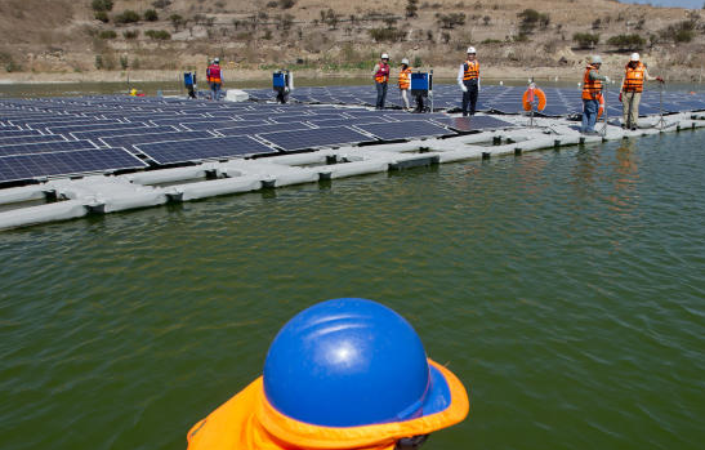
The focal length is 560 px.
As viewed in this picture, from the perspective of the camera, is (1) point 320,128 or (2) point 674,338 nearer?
(2) point 674,338

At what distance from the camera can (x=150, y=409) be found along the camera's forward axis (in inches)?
209

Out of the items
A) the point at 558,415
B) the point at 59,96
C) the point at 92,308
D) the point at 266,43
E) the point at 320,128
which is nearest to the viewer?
the point at 558,415

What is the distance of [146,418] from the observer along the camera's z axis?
5.18 meters

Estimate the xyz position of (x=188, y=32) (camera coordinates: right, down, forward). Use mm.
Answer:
(-19770, -22902, 71852)

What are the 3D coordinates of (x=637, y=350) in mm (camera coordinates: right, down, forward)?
(3259, 1434, 6266)

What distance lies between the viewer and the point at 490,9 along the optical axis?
75.7m

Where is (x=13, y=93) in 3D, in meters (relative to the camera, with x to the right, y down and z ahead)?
(-23.70, -9.01, 41.20)

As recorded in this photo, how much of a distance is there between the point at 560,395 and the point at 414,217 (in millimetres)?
6223

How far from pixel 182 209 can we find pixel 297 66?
5218 cm

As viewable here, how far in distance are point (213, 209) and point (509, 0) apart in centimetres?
8060

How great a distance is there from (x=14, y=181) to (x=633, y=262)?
12.9m

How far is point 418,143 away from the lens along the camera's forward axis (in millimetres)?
18128

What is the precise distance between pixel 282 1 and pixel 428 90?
63320mm

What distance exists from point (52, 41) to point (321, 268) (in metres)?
69.5

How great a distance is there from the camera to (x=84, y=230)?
10.8m

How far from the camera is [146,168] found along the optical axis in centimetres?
1486

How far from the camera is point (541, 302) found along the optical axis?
7.47m

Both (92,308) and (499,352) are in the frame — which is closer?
(499,352)

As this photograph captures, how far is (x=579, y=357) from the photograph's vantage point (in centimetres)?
611

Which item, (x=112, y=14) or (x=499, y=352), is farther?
(x=112, y=14)

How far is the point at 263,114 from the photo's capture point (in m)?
23.2

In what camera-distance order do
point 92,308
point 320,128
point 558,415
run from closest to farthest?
point 558,415 → point 92,308 → point 320,128
